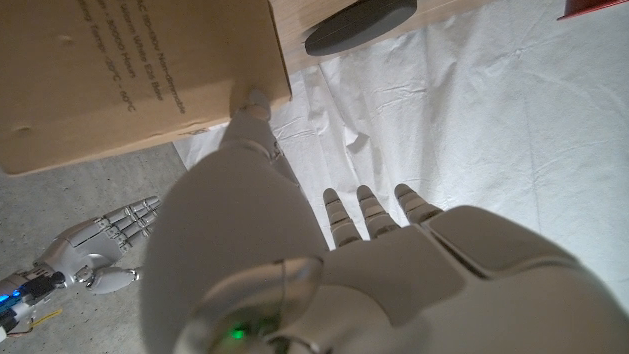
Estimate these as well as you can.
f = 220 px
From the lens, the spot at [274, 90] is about 5.4 in away.
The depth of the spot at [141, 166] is 34.2 in.
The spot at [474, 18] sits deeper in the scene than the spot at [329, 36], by 8.6 in.
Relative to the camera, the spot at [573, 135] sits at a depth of 20.5 in.
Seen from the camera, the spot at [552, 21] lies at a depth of 18.7 in.
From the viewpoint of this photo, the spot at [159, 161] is 36.3 in away.
